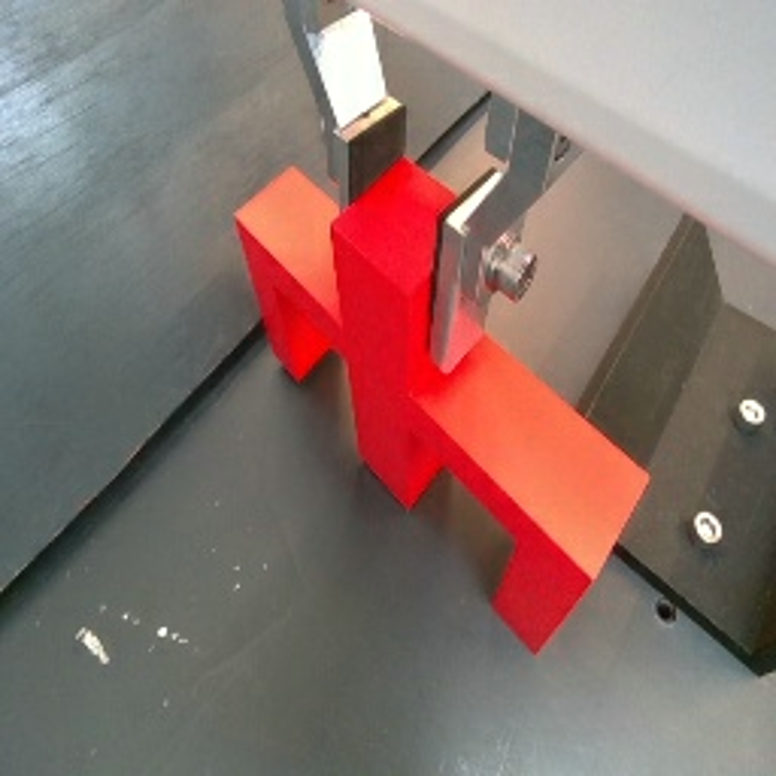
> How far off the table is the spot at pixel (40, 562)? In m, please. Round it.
Its height is 0.00 m.
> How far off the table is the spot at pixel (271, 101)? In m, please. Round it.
It's 0.06 m up.
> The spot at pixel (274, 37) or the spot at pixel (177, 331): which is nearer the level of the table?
It's the spot at pixel (177, 331).
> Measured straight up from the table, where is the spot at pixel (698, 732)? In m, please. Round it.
It's 0.00 m up.
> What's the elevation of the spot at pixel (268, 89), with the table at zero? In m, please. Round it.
It's 0.06 m up.
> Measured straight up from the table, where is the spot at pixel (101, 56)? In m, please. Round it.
Its height is 0.09 m.
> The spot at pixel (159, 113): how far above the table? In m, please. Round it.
It's 0.07 m up.
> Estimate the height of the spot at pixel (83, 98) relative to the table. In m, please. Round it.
Its height is 0.08 m.
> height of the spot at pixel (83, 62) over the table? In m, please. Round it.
It's 0.09 m up.
